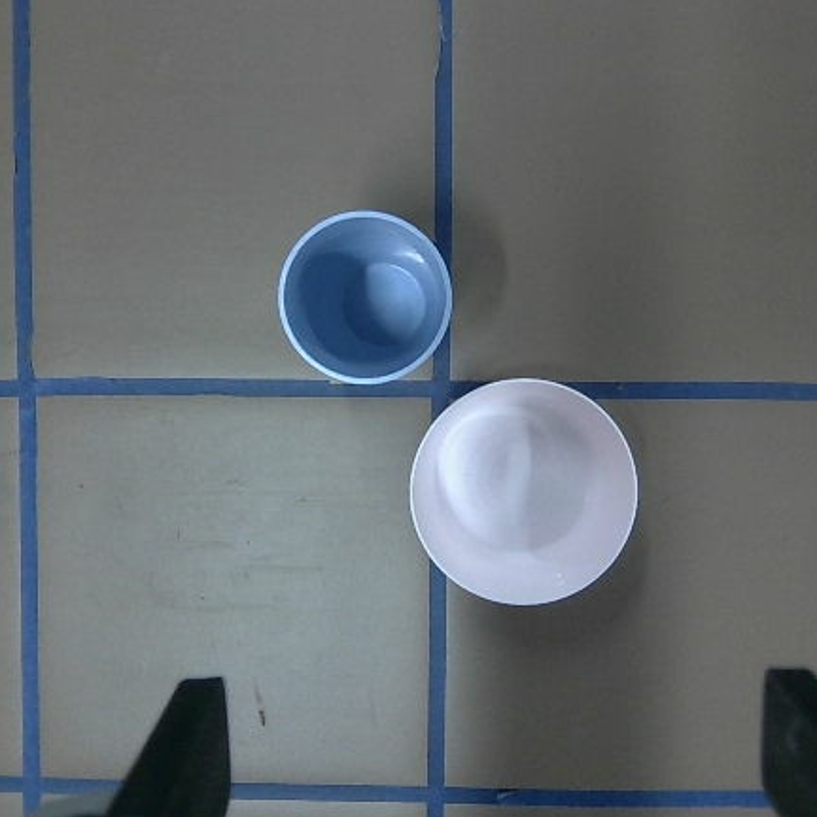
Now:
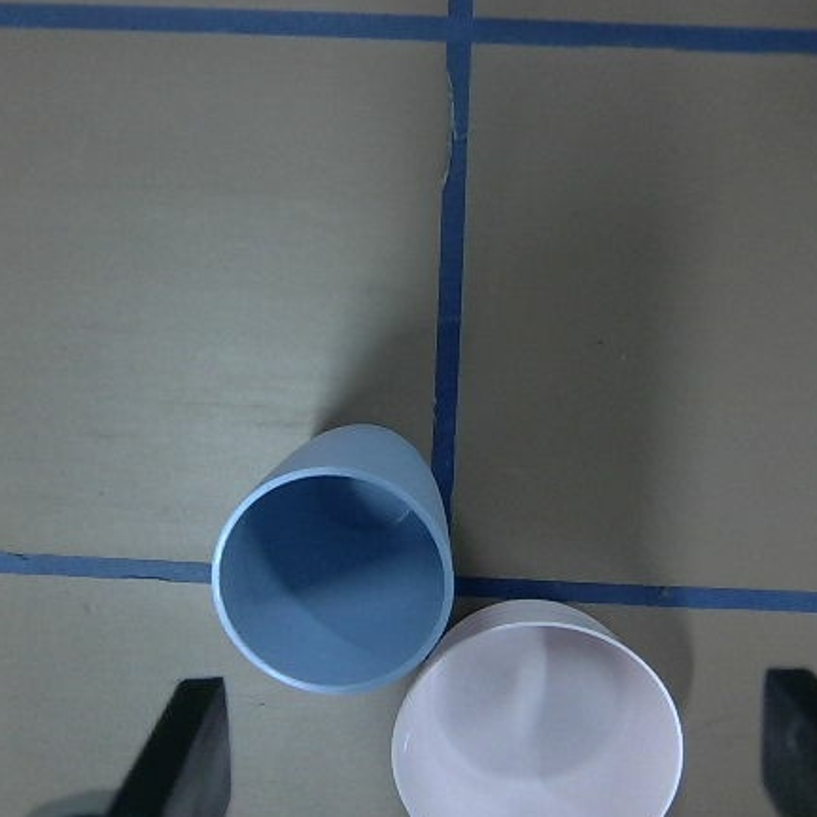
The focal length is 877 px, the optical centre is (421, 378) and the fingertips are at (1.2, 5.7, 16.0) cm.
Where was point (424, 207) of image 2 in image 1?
[422, 92]
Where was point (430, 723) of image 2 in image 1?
[439, 498]
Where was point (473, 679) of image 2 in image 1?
[473, 459]
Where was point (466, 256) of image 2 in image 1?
[454, 127]
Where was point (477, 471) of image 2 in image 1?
[470, 295]
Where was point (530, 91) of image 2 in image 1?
[496, 4]
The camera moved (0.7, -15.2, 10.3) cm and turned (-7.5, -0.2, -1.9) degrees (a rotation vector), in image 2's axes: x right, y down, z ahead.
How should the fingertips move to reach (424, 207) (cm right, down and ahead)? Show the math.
Match in image 1: (422, 92)
Lens distortion: small
Without the rotation = (422, 92) rotated by (7.5, 0.2, 1.9) degrees = (437, -41)
Disparity in y = -41 - 207 = -248 px
Pixels from centre = -41 - 378 = -419 px
Depth = (focal length * move down - pixels from centre * move ahead) / disparity = (877 * (-15.2) - (-419) * 10.3) / (-248) = (-13330.4 - (-4315.7)) / (-248) = -9014.7 / (-248) = 36.3 cm
Right of the camera = (x - centre x) * depth / focal length = (424 - 421) * 36.3 / 877 = 0.1 cm
Down from the camera = (y - centre y) * depth / focal length = (207 - 378) * 36.3 / 877 = -7.1 cm
From the fingertips = (right, down, depth) - fingertips = (0.1, -7.1, 36.3) - (1.2, 5.7, 16.0) = (-1.1, -12.8, 20.3) cm
Would the fingertips close on that exact spot? no
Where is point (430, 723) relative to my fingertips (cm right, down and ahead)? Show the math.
Match in image 1: (439, 498)
Lens distortion: small
Without the rotation = (439, 498) rotated by (7.5, 0.2, 1.9) degrees = (440, 383)
Disparity in y = 383 - 723 = -340 px
Pixels from centre = 383 - 378 = 5 px
Depth = (focal length * move down - pixels from centre * move ahead) / disparity = (877 * (-15.2) - 5 * 10.3) / (-340) = (-13330.4 - 51.5) / (-340) = -13381.9 / (-340) = 39.4 cm
Right of the camera = (x - centre x) * depth / focal length = (430 - 421) * 39.4 / 877 = 0.4 cm
Down from the camera = (y - centre y) * depth / focal length = (723 - 378) * 39.4 / 877 = 15.5 cm
From the fingertips = (right, down, depth) - fingertips = (0.4, 15.5, 39.4) - (1.2, 5.7, 16.0) = (-0.8, 9.8, 23.4) cm
Would the fingertips close on that exact spot? no
